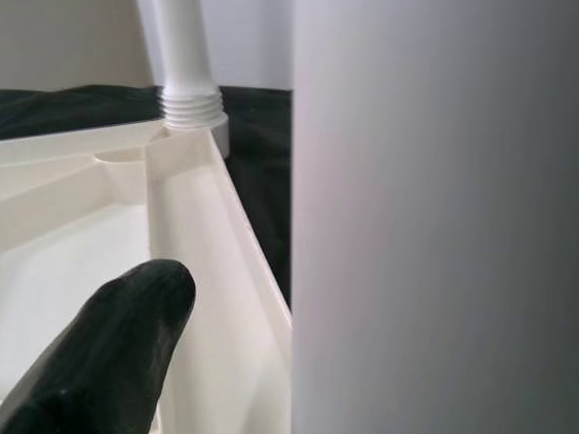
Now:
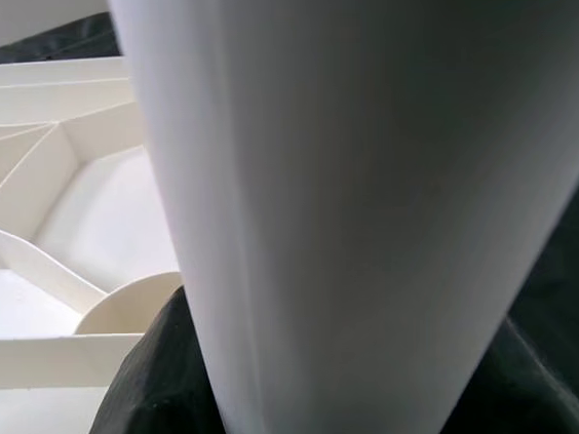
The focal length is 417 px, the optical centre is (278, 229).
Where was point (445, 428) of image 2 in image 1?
out of view
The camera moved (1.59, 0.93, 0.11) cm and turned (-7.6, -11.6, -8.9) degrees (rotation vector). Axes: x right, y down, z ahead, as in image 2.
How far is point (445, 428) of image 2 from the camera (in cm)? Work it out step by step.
Match in image 1: out of view, so can't triangulate
Depth by eye ≈ 6.2 cm
